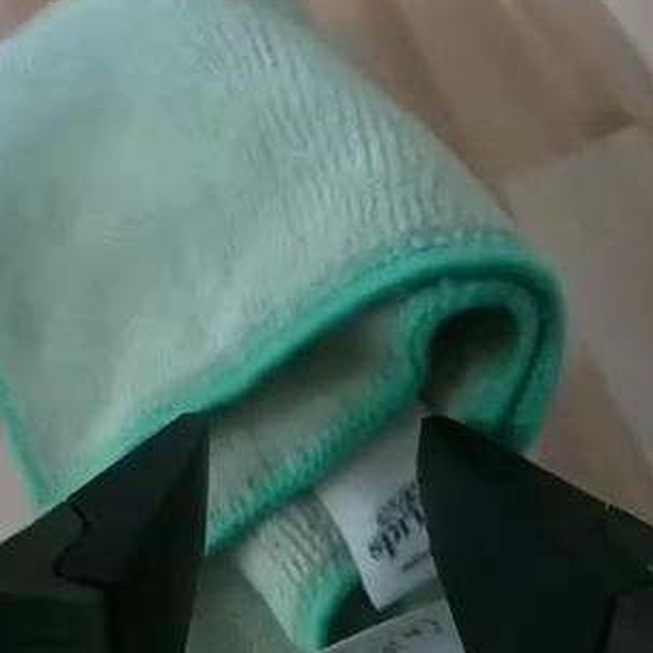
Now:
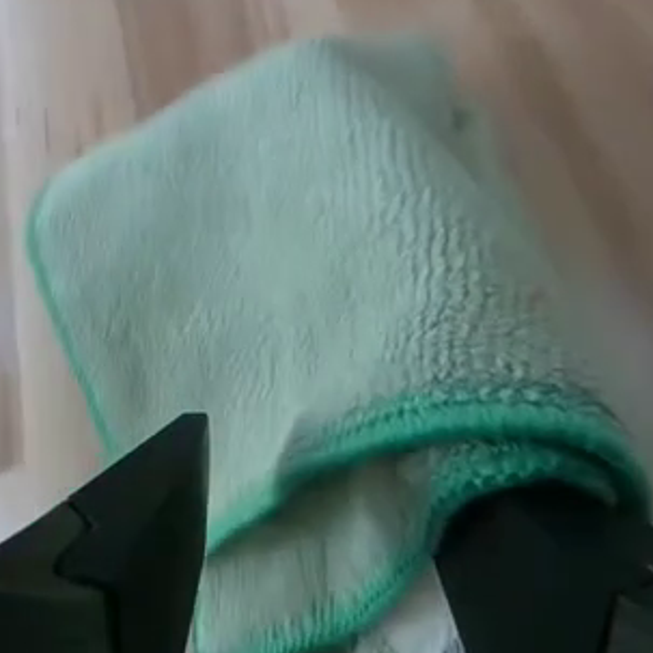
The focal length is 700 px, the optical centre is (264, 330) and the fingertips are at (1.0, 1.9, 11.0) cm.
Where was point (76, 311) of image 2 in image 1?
out of view
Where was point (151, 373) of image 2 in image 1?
[40, 292]
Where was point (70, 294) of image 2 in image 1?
out of view
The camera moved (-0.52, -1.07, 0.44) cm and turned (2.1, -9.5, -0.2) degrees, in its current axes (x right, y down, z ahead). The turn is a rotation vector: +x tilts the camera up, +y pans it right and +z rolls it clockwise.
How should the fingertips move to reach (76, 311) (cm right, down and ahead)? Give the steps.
Match in image 1: out of view, so can't triangulate
Depth ≈ 16.9 cm
Right of the camera = (x - centre x) * depth / focal length = (76 - 264) * 16.9 / 700 = -4.5 cm
Down from the camera = (y - centre y) * depth / focal length = (311 - 330) * 16.9 / 700 = -0.5 cm
Offset = (right, down, depth) - fingertips = (-4.5, -0.5, 16.9) - (1.0, 1.9, 11.0) = (-5.5, -2.4, 5.9) cm
Would the fingertips close on that exact spot? no
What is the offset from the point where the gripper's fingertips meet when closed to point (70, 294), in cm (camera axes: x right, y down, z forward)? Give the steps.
Match in image 1: out of view, so can't triangulate
Depth ≈ 17.1 cm
Right of the camera = (x - centre x) * depth / focal length = (70 - 264) * 17.1 / 700 = -4.7 cm
Down from the camera = (y - centre y) * depth / focal length = (294 - 330) * 17.1 / 700 = -0.9 cm
Offset = (right, down, depth) - fingertips = (-4.7, -0.9, 17.1) - (1.0, 1.9, 11.0) = (-5.7, -2.8, 6.1) cm
Would the fingertips close on that exact spot? no
